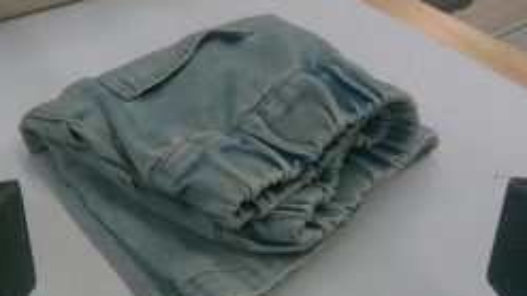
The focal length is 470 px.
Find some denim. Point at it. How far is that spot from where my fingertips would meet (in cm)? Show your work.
Where the fingertips would meet: at (264, 231), depth ≈ 11.2 cm
Denim: at (222, 148), depth ≈ 22.3 cm
Ahead = object depth - fingertip depth = 22.3 - 11.2 = 11.1 cm
Right of the fingertips ≈ -1.1 cm
Down from the fingertips ≈ -3.3 cm
Total distance = √(ahead² + right² + down²) = √(11.1² + (-1.1)² + (-3.3)²) = 11.6 cm
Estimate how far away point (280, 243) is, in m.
0.217
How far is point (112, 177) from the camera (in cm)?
23.5
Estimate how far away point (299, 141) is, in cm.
22.3
